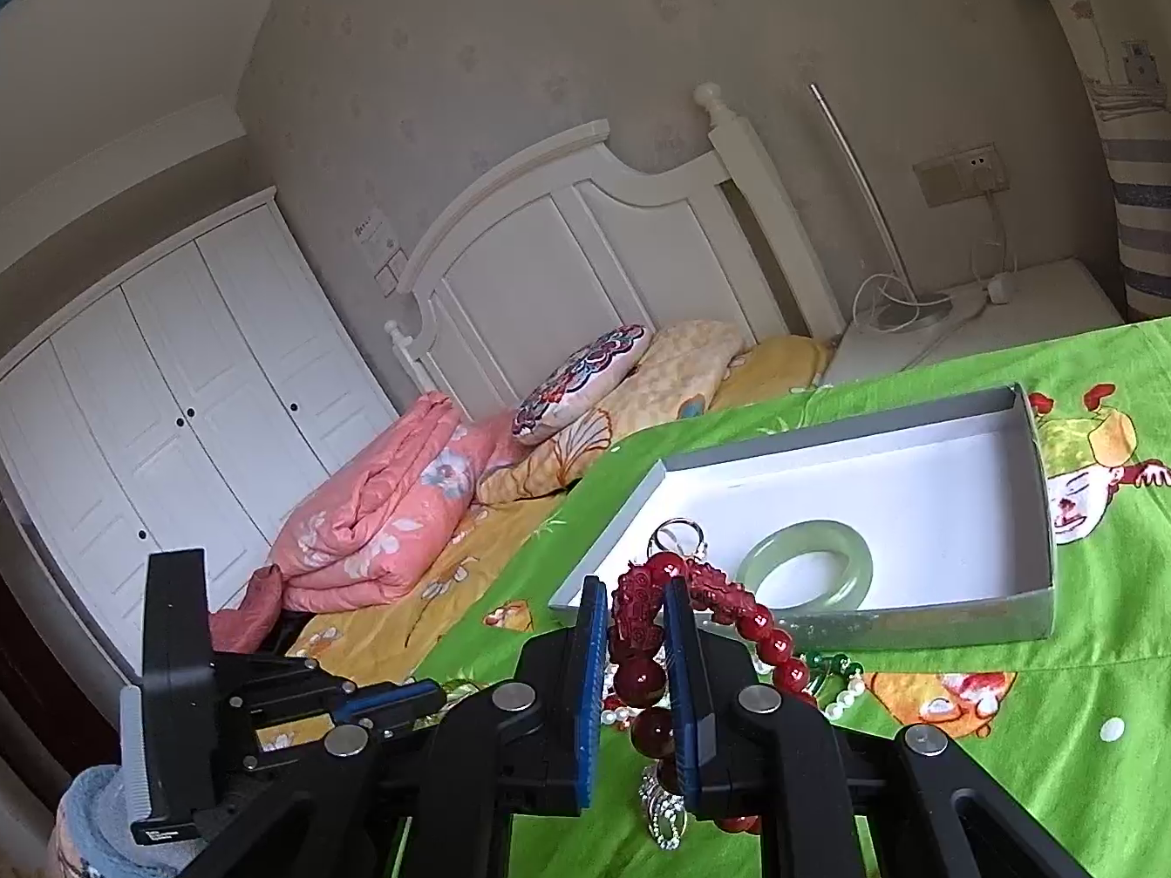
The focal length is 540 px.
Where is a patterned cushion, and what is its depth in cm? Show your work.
Position in the image: (602, 364)
Edges: (514, 436), (646, 328)
Size in pixels = sqrt((646 - 514)**2 + (436 - 328)**2) = 171 px
Actual size ~ 37.2 cm
Depth = focal length * actual size / size in pixels = 540 * 37.2 / 171 = 117.5 cm
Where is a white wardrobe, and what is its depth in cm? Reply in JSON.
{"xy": [185, 400], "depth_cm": 157.3}
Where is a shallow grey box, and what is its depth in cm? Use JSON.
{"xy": [941, 486], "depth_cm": 27.9}
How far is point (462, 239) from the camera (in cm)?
140.8
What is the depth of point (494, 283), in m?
1.461
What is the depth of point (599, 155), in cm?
106.6
